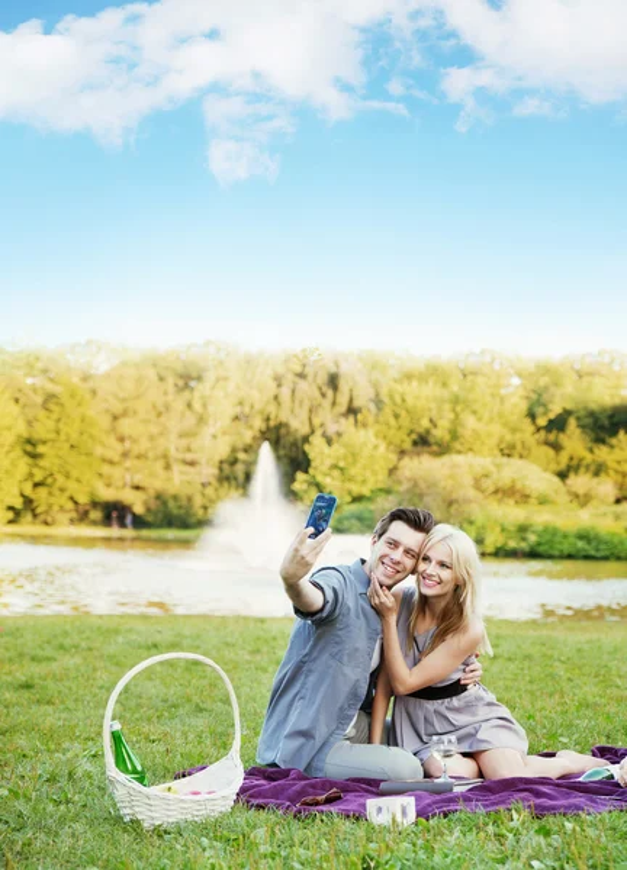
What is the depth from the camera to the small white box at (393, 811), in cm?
374.6
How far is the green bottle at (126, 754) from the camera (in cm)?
400.8
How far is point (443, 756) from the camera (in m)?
4.201
